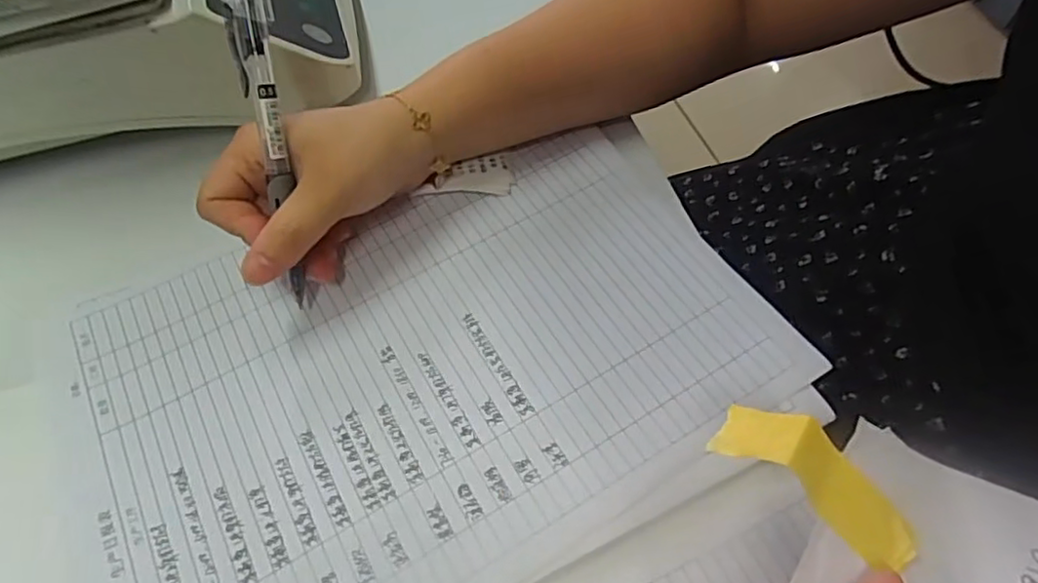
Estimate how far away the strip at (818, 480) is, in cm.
18.0
